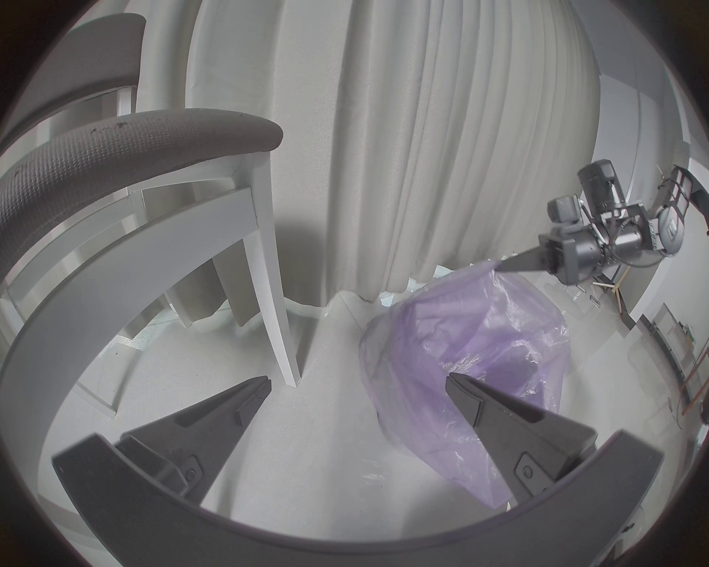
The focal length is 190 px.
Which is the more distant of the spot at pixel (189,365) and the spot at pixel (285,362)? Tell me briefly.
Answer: I think the spot at pixel (189,365).
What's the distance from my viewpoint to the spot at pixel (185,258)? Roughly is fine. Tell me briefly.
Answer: Somewhere near 9 centimeters.
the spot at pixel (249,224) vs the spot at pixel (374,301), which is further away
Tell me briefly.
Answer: It would be the spot at pixel (374,301).
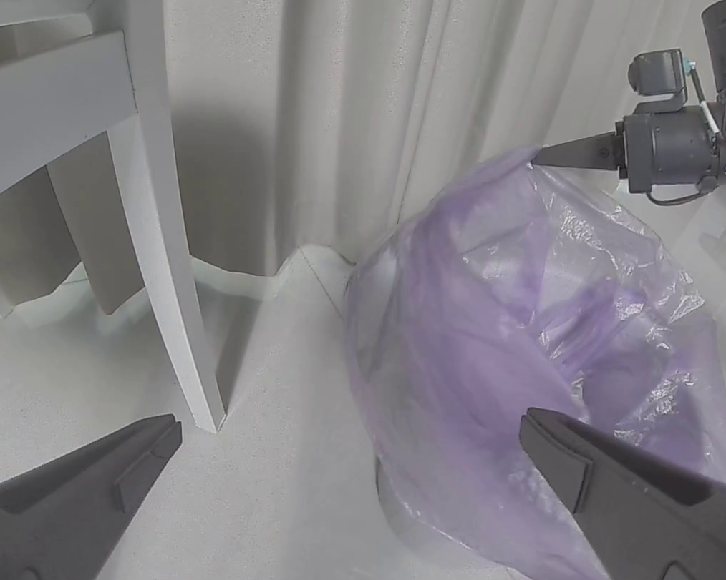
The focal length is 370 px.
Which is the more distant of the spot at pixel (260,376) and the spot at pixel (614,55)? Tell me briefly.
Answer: I think the spot at pixel (614,55).
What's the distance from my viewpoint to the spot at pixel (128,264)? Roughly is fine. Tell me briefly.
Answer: Somewhere near 44 centimeters.
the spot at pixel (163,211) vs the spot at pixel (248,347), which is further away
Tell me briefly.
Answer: It would be the spot at pixel (248,347).
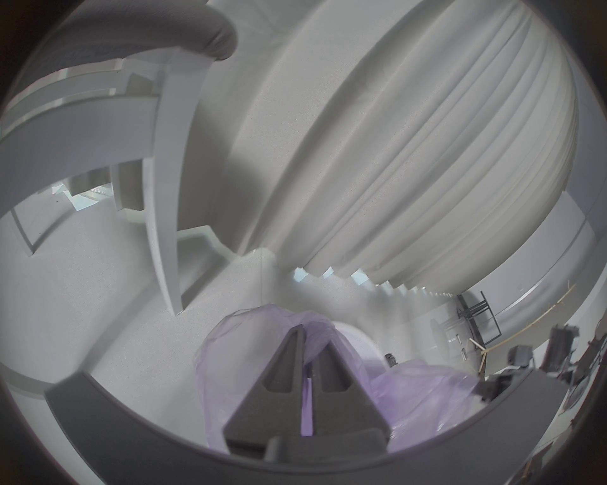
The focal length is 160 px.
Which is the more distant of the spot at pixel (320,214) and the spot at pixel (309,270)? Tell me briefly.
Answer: I think the spot at pixel (309,270).
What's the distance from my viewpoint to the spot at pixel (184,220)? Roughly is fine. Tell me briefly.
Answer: Somewhere near 38 centimeters.
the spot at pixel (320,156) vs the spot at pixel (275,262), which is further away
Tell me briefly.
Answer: It would be the spot at pixel (275,262).
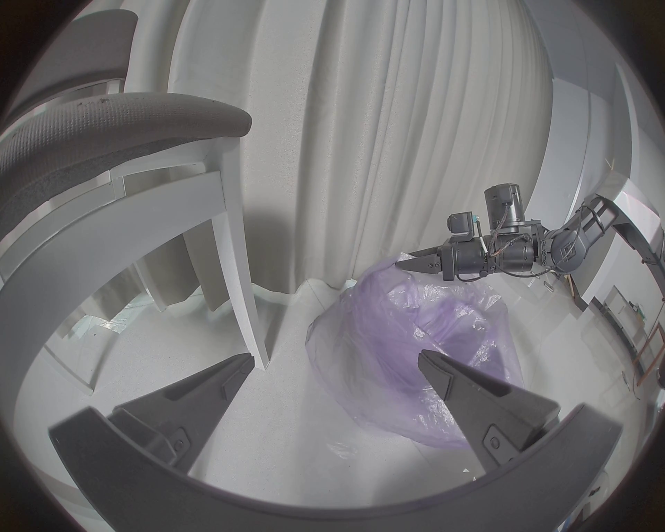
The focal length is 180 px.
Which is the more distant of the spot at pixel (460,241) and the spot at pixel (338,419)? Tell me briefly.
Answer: I think the spot at pixel (338,419).
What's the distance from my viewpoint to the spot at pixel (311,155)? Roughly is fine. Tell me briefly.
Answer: Somewhere near 37 centimeters.
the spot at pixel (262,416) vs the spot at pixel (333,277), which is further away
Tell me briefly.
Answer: It would be the spot at pixel (333,277).
